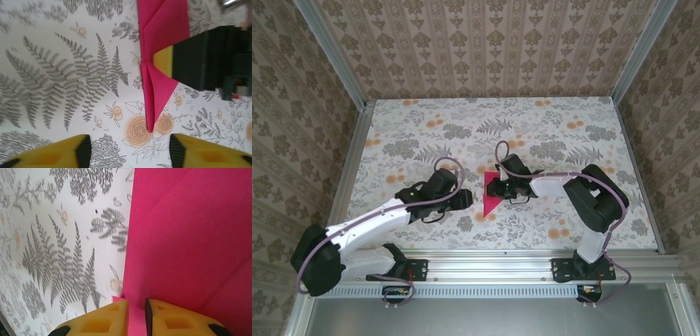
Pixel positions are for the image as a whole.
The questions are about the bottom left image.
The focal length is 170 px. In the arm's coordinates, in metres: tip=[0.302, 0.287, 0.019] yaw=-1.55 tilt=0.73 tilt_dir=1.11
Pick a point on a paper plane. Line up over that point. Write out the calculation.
Paper plane: pixel (198, 227)
Where the gripper would land: (142, 303)
Offset right in the picture ≈ 0.031 m
Offset up in the picture ≈ 0.044 m
Picture right, in the arm's axes = (cos(yaw), sin(yaw)) = (cos(-1.55), sin(-1.55)) = (0.021, -1.000)
Picture up, in the arm's axes = (-sin(yaw), cos(yaw)) = (1.000, 0.021)
Move = offset right × picture right + offset up × picture up = 0.031 × (0.021, -1.000) + 0.044 × (1.000, 0.021) = (0.045, -0.030) m
Target = tip + move = (0.302, 0.287) + (0.045, -0.030) = (0.347, 0.257) m
Length of the move = √(0.045² + (-0.030)²) = 0.054 m
Already lined up (within 0.02 m)? 0.054 ≥ 0.02, so no
